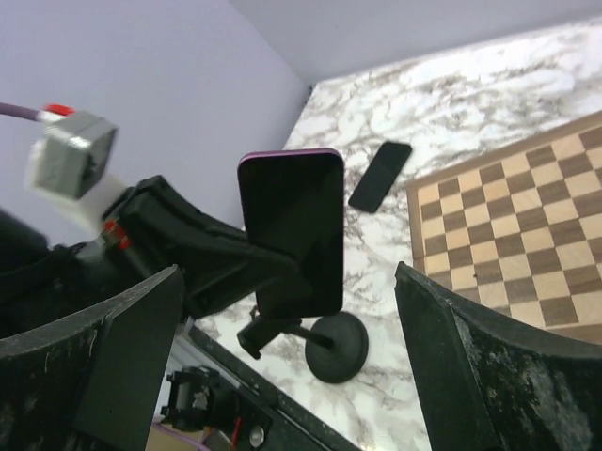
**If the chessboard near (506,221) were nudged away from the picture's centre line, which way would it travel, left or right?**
right

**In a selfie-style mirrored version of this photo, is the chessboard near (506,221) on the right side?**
no

